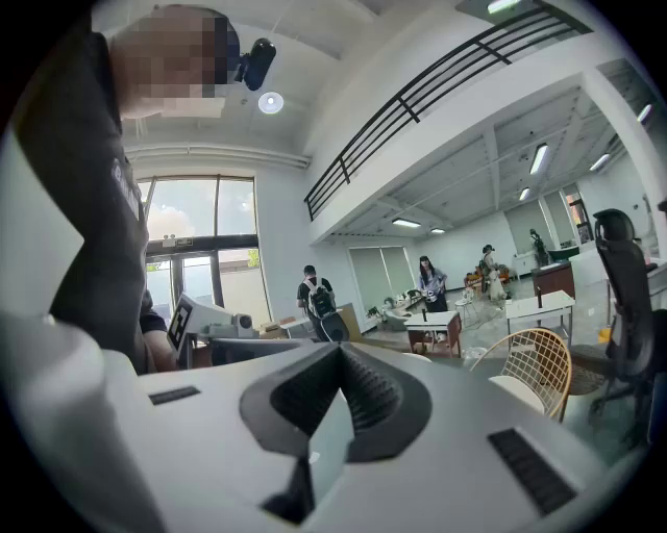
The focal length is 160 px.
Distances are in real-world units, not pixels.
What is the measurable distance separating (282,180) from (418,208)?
11.455ft

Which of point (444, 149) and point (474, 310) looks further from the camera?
point (474, 310)

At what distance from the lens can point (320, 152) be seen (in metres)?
3.391

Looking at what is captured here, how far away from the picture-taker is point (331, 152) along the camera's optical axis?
119.91 inches

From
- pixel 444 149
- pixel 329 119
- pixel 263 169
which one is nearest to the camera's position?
pixel 444 149

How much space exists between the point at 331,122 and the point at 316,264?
10.885ft

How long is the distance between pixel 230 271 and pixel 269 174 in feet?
8.511

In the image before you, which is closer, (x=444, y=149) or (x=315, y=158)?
(x=444, y=149)

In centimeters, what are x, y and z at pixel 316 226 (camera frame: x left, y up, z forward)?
(46.9, 82.9, 336.2)

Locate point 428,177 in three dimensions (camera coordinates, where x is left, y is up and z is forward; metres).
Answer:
(-1.593, 1.520, 2.320)

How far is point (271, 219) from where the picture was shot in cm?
336.5

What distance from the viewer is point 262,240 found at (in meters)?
3.165

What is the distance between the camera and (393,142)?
1.929 metres

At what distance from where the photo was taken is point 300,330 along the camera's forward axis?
286.9 cm

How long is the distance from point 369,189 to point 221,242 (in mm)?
3133

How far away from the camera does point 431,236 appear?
6.130 m

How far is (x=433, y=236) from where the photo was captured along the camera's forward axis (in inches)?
240.16

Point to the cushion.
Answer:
[521,395]
